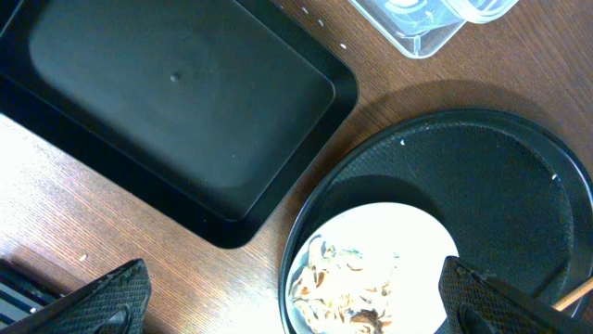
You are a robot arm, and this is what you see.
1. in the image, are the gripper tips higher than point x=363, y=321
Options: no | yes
yes
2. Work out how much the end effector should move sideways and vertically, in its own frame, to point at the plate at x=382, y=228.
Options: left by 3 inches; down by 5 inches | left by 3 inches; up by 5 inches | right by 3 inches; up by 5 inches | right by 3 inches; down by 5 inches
right by 3 inches; down by 5 inches
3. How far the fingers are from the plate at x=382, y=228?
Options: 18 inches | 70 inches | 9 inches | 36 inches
9 inches
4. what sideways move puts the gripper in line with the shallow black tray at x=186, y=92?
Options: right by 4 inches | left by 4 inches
left by 4 inches
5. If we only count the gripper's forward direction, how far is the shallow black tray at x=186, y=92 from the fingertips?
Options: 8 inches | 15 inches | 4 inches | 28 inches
8 inches
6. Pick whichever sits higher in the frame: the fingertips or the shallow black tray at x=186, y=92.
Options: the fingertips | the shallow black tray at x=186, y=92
the shallow black tray at x=186, y=92
